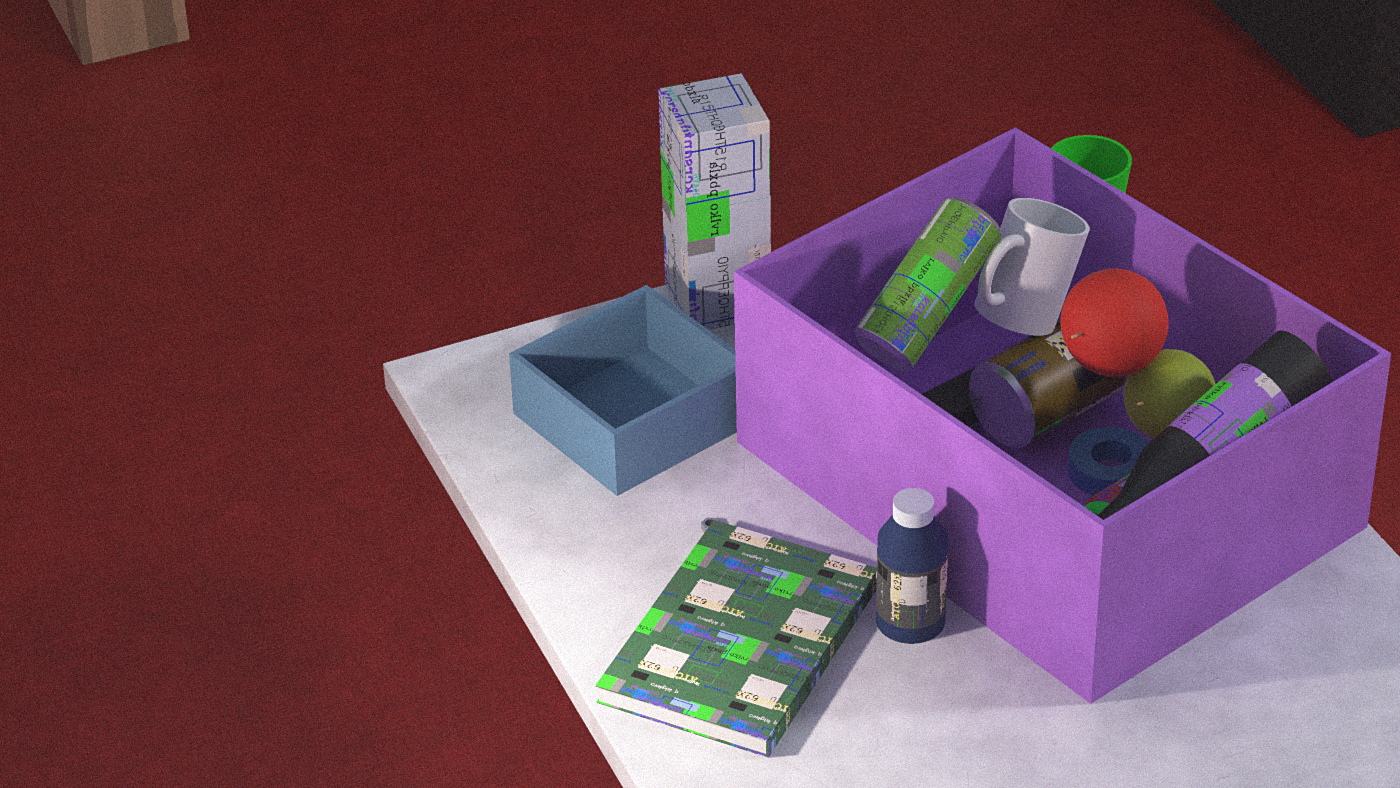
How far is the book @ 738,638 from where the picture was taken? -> 2.44 m
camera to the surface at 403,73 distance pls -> 4.37 m
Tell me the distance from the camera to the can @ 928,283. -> 2.52 m
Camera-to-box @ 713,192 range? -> 2.68 m
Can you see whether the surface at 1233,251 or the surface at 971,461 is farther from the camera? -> the surface at 1233,251
